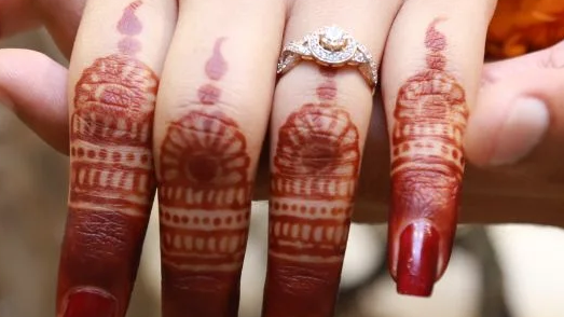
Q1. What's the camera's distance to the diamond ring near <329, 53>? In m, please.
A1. Seen from the camera, the diamond ring near <329, 53> lies at a depth of 0.307 m.

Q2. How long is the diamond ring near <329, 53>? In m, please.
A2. The real-world length of the diamond ring near <329, 53> comes to approximately 0.018 m.

